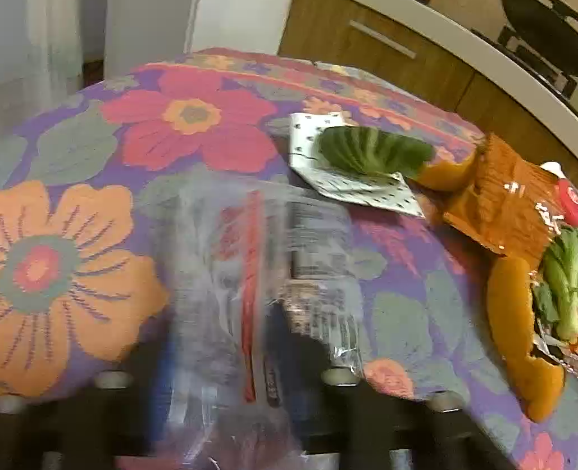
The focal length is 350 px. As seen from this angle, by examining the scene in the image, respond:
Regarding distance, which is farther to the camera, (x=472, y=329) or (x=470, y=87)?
(x=470, y=87)

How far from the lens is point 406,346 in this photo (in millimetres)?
158

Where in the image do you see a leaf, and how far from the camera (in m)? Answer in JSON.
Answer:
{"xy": [369, 149], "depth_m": 0.192}

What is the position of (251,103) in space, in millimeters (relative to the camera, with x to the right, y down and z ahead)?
(-27, -103, 258)

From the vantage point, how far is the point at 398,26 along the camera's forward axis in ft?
1.700

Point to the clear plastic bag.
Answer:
[257, 272]

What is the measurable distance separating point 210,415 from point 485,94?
0.605 meters

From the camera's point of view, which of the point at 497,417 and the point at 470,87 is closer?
the point at 497,417

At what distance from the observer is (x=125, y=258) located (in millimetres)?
142

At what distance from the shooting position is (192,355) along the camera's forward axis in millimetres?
112

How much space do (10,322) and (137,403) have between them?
3.25 inches

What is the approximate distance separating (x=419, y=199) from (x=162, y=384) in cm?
21.5

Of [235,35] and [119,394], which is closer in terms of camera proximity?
[119,394]

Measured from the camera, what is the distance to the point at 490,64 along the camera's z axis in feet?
1.464

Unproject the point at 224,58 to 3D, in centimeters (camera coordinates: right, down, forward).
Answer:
(-5.9, -17.5, 30.7)

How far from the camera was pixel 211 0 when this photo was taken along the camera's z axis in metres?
0.468

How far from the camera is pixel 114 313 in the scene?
124 mm

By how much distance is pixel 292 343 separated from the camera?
0.103m

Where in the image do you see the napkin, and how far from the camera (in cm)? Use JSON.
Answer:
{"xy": [347, 177], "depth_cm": 20.5}

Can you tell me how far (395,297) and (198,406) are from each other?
0.381ft
